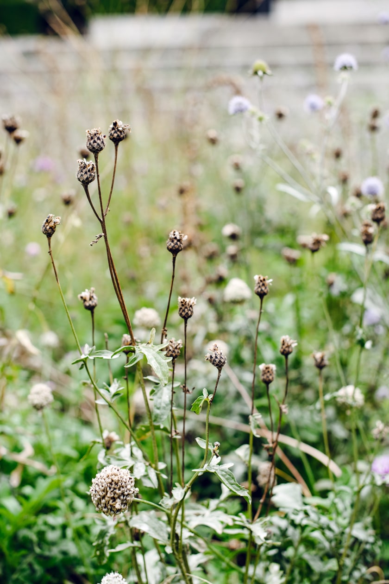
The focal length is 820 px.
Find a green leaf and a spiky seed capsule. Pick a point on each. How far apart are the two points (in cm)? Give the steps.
Green leaf: pixel (231, 482), depth ~ 44.0 cm
Spiky seed capsule: pixel (112, 491), depth ~ 44.0 cm
Gap across the image ~ 6.4 cm
Depth gap = 44.0 - 44.0 = 0.0 cm
Distance = sqrt(gap across the image**2 + depth gap**2) = sqrt(6.4**2 + 0.0**2) = 6.4 cm
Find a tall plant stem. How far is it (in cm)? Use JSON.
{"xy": [168, 307], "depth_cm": 48.6}
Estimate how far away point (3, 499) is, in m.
0.646
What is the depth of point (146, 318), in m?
0.650
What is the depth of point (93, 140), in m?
0.445
